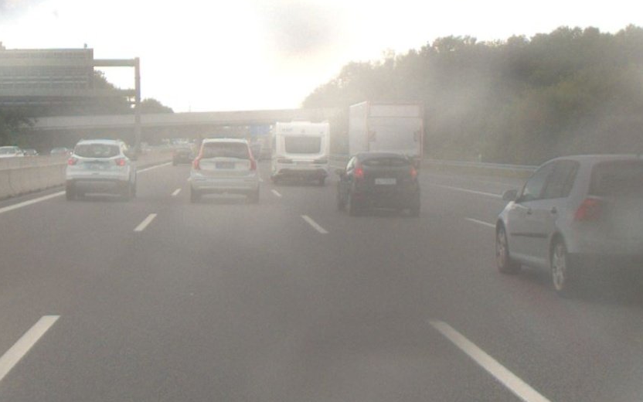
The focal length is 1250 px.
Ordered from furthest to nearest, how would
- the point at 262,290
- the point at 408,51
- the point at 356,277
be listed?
the point at 408,51 > the point at 356,277 > the point at 262,290

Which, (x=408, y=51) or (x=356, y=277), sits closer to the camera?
(x=356, y=277)

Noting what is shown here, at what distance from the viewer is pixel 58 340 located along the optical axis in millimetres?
9957

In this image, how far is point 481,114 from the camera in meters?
54.4

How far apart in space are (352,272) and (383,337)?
5.29 metres

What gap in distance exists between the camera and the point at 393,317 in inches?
457

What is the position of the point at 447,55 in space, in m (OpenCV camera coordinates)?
(5.47, -6.03, 54.36)

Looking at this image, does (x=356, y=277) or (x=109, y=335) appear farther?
(x=356, y=277)

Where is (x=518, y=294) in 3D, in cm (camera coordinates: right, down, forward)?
(210, 95, 1355)

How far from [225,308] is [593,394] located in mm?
4817

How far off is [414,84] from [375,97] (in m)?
1.77

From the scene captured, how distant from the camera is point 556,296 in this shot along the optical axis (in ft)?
44.4

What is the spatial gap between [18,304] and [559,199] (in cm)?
626

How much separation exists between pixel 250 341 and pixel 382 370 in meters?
1.56

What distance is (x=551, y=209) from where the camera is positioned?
1424 cm

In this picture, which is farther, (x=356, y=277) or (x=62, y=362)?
(x=356, y=277)

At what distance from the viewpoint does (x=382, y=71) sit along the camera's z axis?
54534 millimetres

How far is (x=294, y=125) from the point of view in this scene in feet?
168

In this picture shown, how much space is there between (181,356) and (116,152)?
2473 cm

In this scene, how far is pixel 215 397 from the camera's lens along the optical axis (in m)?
7.72

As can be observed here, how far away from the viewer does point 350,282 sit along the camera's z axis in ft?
47.5

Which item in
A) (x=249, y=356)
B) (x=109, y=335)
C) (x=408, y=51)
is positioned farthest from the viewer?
(x=408, y=51)

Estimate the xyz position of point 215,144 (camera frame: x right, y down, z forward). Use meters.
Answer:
(-2.84, -1.45, 33.17)
